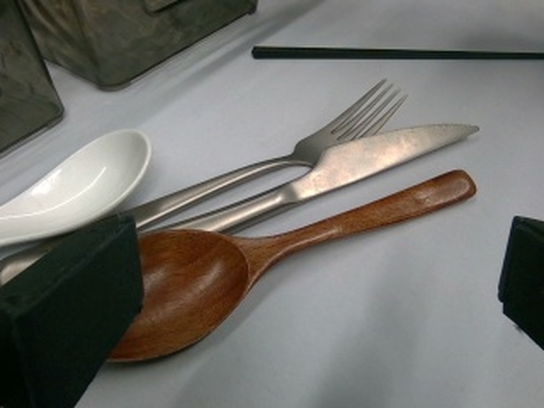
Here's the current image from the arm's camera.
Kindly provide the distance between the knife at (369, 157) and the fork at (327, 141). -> 0.026 m
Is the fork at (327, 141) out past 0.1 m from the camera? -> yes
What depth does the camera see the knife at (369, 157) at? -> 0.181 m
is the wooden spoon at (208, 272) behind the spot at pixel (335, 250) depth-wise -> no
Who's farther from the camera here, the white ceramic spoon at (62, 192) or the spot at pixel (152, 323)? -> the white ceramic spoon at (62, 192)
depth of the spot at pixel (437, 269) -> 0.151 m
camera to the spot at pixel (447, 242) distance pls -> 0.160 m
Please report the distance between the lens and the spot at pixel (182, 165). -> 0.178 m
